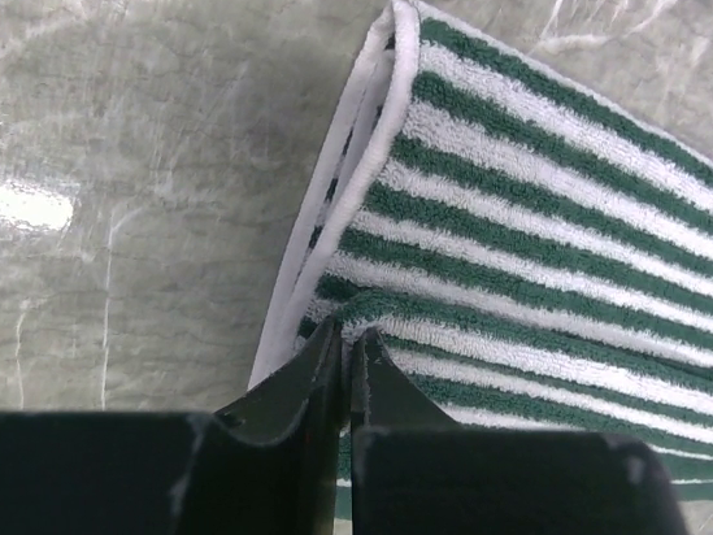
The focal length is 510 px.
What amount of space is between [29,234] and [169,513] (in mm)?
137

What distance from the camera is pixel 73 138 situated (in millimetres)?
136

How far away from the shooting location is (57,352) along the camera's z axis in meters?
0.156

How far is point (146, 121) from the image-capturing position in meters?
0.140

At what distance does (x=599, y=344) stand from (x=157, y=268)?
17.1 centimetres

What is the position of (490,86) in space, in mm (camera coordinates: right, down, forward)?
(41, -55, 152)

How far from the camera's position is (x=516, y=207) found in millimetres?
169

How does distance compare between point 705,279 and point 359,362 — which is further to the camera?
point 705,279

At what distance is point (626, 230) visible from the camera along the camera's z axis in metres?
0.190

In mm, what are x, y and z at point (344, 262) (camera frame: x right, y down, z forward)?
(-3, -1, 156)

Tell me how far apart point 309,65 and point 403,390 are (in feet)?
0.335

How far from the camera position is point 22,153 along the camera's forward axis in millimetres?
134

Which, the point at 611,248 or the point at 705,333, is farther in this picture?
the point at 705,333

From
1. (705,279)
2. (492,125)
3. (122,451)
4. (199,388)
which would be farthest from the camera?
(705,279)

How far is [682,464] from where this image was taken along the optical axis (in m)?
0.266

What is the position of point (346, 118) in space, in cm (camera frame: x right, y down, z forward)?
(-0.3, -4.6, 15.6)

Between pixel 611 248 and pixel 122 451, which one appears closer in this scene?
pixel 122 451

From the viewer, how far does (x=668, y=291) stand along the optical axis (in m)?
0.209

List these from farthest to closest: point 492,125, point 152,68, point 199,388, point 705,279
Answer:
point 705,279 > point 199,388 > point 492,125 > point 152,68

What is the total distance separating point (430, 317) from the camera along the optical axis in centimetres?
16.8

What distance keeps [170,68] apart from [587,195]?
0.463 ft

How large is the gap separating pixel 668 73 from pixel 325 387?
0.625 feet

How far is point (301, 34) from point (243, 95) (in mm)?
24
